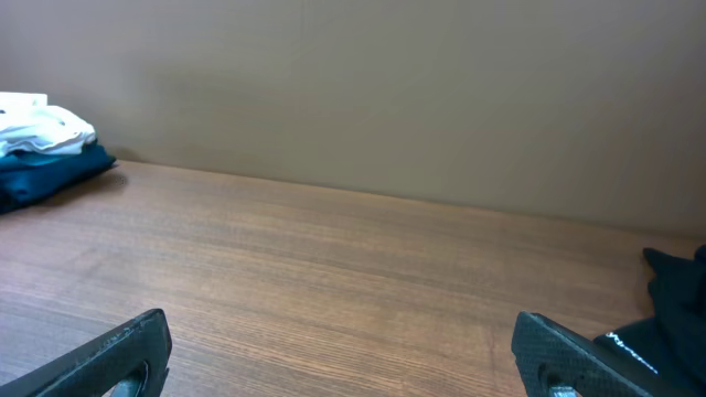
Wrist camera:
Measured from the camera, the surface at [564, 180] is 55.9 cm away.
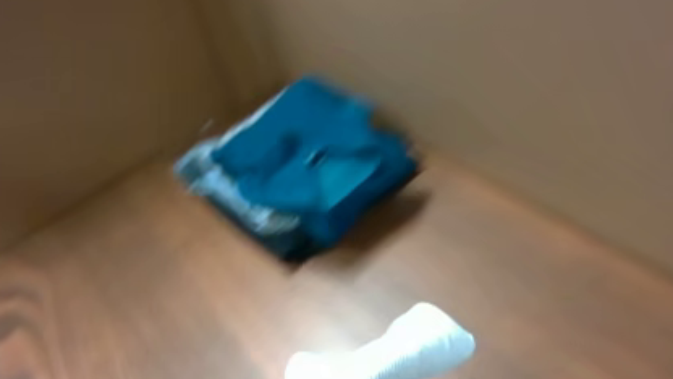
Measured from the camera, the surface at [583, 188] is 56.3 cm away.
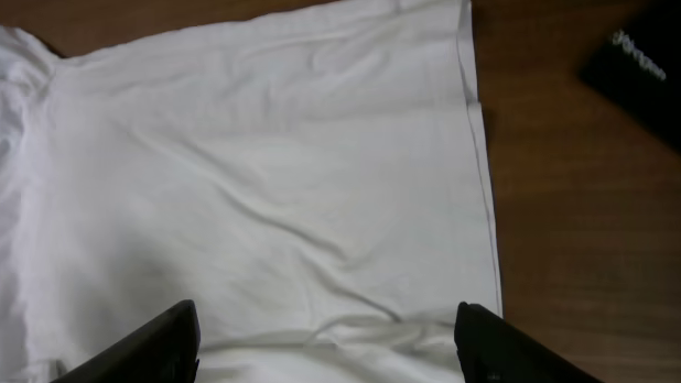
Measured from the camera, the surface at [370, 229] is 30.6 cm away.
